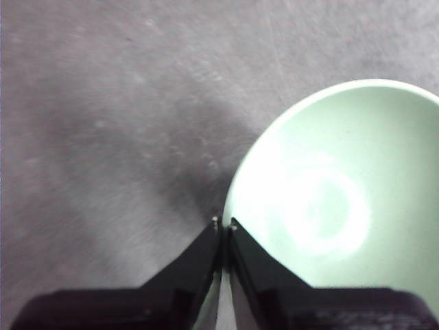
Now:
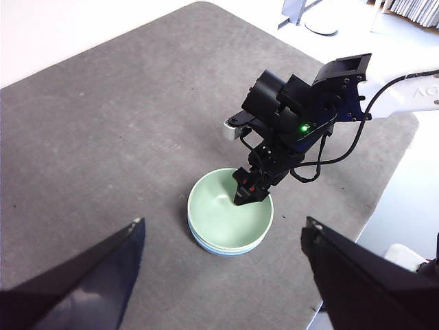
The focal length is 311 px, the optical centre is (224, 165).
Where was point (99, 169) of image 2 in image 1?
[86, 89]
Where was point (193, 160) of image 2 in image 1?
[239, 105]
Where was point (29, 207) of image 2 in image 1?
out of view
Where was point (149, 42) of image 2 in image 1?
out of view
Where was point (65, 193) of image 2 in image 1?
[21, 121]
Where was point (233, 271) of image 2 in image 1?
hidden
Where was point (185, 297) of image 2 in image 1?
out of view
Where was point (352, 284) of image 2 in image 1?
on the gripper
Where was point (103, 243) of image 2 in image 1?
on the gripper
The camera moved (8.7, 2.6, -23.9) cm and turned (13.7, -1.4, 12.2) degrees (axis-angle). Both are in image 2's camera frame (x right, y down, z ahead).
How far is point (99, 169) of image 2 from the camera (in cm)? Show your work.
Match in image 1: (86, 89)
Lens distortion: small
Corrected for the turn = (86, 89) rotated by (-13.7, 1.4, -12.2) degrees = (93, 194)
Disparity in y = 194 − 169 = 25 px
Pixels from centre = 194 − 165 = 29 px
Depth = (focal length × move down − pixels from centre × move ahead) ÷ disparity = (311 × 2.6 − 29 × (-23.9)) ÷ 25 = (808.6 − (-693.1)) ÷ 25 = 1501.7 ÷ 25 = 60.1 cm
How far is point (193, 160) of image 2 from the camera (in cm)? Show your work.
Match in image 1: (239, 105)
Lens distortion: small
Corrected for the turn = (239, 105) rotated by (-13.7, 1.4, -12.2) degrees = (241, 177)
Disparity in x = 241 − 193 = 48 px
Pixels from centre = 241 − 224 = 17 px
Depth = (focal length × move right − pixels from centre × move ahead) ÷ disparity = (311 × 8.7 − 17 × (-23.9)) ÷ 48 = (2705.7 − (-406.3)) ÷ 48 = 3112 ÷ 48 = 64.8 cm
